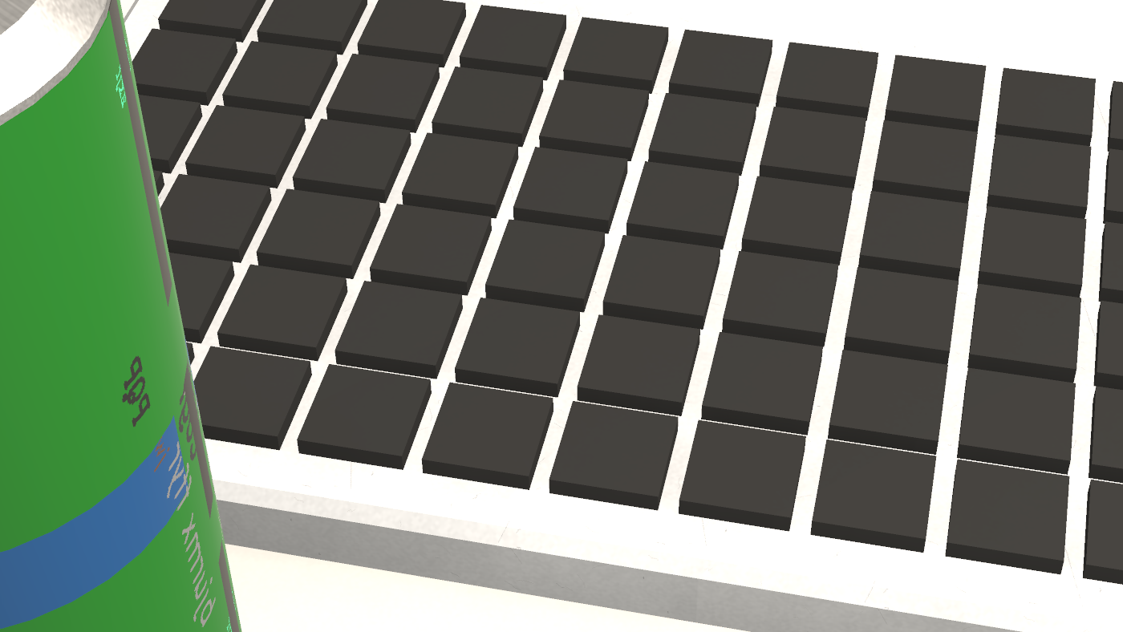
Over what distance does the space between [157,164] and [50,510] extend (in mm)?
151

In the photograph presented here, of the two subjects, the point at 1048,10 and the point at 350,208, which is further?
the point at 1048,10

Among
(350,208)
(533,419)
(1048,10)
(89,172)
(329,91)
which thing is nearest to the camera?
(89,172)

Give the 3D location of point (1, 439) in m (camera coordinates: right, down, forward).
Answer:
(-0.055, 0.012, 0.205)

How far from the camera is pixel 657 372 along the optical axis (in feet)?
1.045

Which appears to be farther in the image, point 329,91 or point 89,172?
point 329,91

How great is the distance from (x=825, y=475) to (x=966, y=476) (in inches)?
0.79

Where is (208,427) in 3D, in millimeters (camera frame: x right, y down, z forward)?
(-52, 16, 312)

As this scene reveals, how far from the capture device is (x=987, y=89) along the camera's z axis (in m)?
0.372

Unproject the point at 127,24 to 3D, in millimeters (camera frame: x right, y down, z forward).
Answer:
(-80, -54, 389)

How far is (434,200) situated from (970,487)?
103 mm

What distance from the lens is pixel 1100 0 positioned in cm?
41.4

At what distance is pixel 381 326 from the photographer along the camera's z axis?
32.6 centimetres

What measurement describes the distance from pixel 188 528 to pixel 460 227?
114 millimetres

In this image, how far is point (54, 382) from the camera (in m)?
0.205

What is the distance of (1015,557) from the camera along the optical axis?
11.53 inches

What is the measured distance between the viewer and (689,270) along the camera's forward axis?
0.335m

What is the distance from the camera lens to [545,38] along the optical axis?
38.0cm

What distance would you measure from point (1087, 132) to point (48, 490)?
0.208 meters

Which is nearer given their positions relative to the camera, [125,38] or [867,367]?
[125,38]

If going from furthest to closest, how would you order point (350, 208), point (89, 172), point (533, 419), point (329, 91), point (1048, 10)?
point (1048, 10) > point (329, 91) > point (350, 208) > point (533, 419) > point (89, 172)

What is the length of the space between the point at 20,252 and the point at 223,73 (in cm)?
18.8

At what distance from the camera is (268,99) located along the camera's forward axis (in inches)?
14.48
